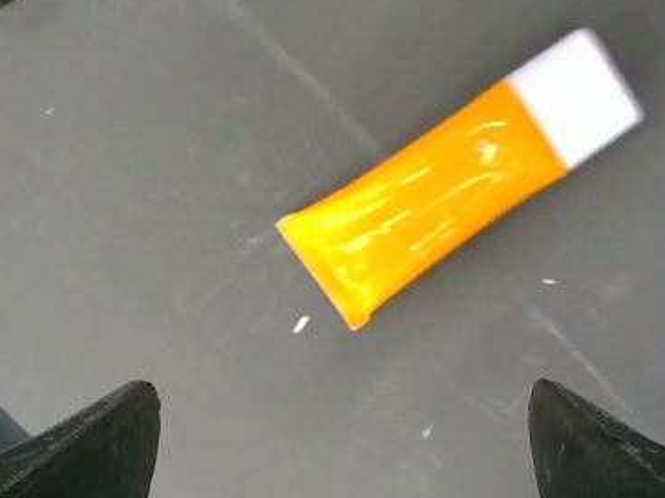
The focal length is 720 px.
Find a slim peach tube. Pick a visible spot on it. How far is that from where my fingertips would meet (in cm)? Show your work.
Where the fingertips would meet: pixel (343, 397), depth ≈ 14.9 cm
Slim peach tube: pixel (375, 234), depth ≈ 23.6 cm
Forward = object depth - fingertip depth = 23.6 - 14.9 = 8.7 cm
Right of the fingertips ≈ 0.8 cm
Down from the fingertips ≈ -4.2 cm
Straight-line distance = sqrt(forward^2 + right^2 + down^2) = sqrt(8.7^2 + 0.8^2 + (-4.2)^2) = 9.7 cm
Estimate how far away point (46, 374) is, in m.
0.28
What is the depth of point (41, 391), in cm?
28.8
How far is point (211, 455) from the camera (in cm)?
28.4
